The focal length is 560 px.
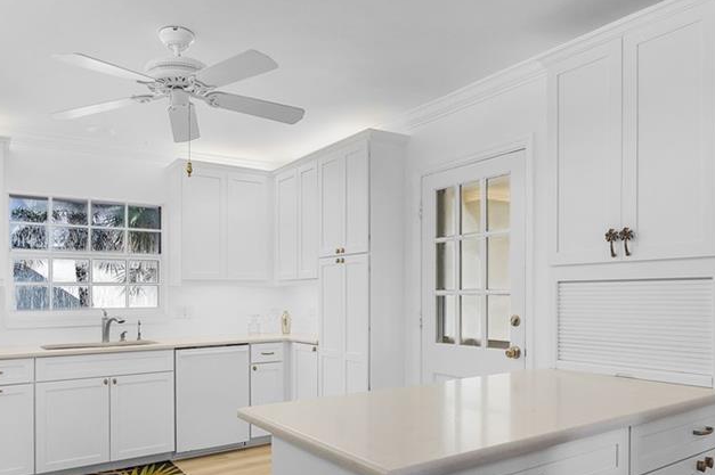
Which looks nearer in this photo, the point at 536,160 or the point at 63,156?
the point at 536,160

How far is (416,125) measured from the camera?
13.8ft

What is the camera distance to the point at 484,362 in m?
3.49

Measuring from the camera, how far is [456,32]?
9.68ft

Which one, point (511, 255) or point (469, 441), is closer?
point (469, 441)

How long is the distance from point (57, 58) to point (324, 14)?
1.19 meters

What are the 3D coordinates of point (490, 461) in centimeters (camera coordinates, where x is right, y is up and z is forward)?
(34, -58, 141)

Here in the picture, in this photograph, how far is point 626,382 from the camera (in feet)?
7.90

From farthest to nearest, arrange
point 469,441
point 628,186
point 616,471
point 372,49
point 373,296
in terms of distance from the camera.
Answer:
point 373,296, point 372,49, point 628,186, point 616,471, point 469,441

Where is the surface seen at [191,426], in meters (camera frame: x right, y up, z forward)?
(-1.35, -1.53, 4.30)

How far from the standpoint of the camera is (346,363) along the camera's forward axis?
4.13 metres

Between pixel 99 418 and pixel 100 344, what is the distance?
28.1 inches

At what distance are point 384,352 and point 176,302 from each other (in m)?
2.15

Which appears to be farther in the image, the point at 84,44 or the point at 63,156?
the point at 63,156

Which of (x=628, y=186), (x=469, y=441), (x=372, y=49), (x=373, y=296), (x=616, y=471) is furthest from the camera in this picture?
(x=373, y=296)

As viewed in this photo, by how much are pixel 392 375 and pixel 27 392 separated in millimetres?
2562

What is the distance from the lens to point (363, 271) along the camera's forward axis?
4.01 metres

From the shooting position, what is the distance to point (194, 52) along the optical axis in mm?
3024

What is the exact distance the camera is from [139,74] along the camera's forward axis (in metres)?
2.54

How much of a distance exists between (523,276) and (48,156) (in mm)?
3848

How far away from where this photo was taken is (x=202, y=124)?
4.41 m

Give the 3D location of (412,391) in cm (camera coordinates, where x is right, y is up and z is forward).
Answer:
(21, -60, 215)

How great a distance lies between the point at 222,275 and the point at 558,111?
327cm
